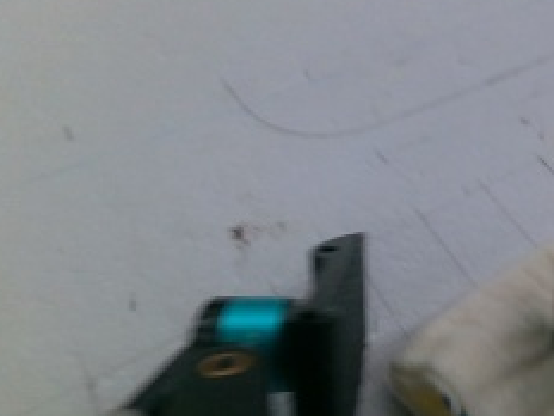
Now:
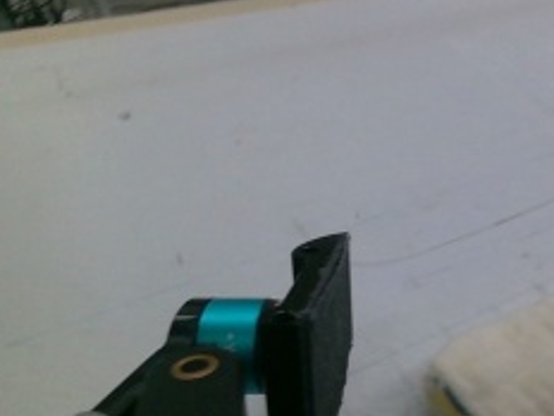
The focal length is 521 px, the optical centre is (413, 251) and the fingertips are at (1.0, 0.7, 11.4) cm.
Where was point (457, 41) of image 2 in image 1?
out of view
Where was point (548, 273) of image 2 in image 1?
[553, 143]
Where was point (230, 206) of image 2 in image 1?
[140, 65]
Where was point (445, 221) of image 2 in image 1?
[421, 80]
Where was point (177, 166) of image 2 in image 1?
[68, 12]
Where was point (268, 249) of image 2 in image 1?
[191, 118]
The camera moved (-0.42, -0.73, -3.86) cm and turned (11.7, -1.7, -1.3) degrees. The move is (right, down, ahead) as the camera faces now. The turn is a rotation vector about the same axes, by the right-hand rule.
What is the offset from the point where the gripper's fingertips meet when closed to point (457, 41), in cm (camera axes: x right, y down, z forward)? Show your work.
Match in image 1: out of view, so can't triangulate
Estimated depth ≈ 31.7 cm
Right of the camera = (x − centre x) × depth / focal length = (457 − 413) × 31.7 / 521 = 2.7 cm
Down from the camera = (y − centre y) × depth / focal length = (41 − 251) × 31.7 / 521 = -12.8 cm
Offset = (right, down, depth) − fingertips = (2.7, -12.8, 31.7) − (1.0, 0.7, 11.4) = (1.7, -13.5, 20.3) cm
Is that point where the fingertips would close? no
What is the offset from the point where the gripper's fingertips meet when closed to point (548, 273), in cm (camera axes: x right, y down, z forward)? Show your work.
Match in image 1: (553, 143)
Lens distortion: small
Without the rotation = (553, 143) rotated by (-11.7, 1.7, 1.3) degrees = (568, 254)
Shift in x = 568 − 548 = 20 px
Pixels from centre = 568 − 413 = 155 px
Depth = (focal length × move right − pixels from centre × move ahead) / shift = (521 × (-0.42) − 155 × (-3.86)) / 20 = (-218.82 − (-598.3)) / 20 = 379.48 / 20 = 19.0 cm
Right of the camera = (x − centre x) × depth / focal length = (548 − 413) × 19.0 / 521 = 4.9 cm
Down from the camera = (y − centre y) × depth / focal length = (273 − 251) × 19.0 / 521 = 0.8 cm
Offset = (right, down, depth) − fingertips = (4.9, 0.8, 19.0) − (1.0, 0.7, 11.4) = (3.9, 0.1, 7.6) cm
Is that point where the fingertips would close? no
